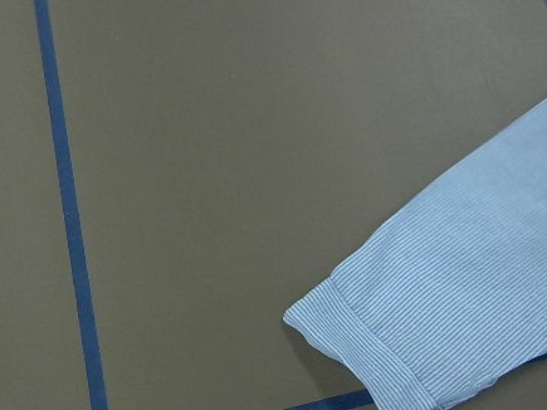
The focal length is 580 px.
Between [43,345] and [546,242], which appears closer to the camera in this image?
[43,345]

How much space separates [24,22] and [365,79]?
26.1cm

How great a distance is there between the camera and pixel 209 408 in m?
0.365

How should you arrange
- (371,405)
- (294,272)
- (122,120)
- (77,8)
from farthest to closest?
(77,8) → (122,120) → (294,272) → (371,405)

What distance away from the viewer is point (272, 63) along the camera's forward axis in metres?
0.450

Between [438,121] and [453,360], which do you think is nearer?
[453,360]

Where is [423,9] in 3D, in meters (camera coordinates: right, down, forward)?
(0.119, -0.156, 0.472)

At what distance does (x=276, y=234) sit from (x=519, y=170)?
7.34 inches

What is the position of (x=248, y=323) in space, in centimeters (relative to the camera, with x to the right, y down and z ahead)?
(-1.7, 7.9, 38.4)

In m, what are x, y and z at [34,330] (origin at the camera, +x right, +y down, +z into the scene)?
(-0.154, 0.081, 0.377)

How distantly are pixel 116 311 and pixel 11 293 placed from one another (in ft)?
0.226

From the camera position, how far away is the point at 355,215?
16.23 inches

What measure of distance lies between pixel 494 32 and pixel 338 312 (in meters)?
0.261

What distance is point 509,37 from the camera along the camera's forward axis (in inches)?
18.41

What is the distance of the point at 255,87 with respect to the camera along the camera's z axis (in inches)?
17.42

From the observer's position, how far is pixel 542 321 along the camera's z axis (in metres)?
0.387

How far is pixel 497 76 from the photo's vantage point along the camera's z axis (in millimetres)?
455

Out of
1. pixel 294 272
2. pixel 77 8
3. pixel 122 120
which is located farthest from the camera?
pixel 77 8

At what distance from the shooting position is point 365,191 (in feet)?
1.373

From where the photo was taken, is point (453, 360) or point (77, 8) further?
point (77, 8)

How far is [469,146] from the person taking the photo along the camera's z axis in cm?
43.4

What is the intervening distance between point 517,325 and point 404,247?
91 millimetres

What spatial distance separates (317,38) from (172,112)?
0.415 ft
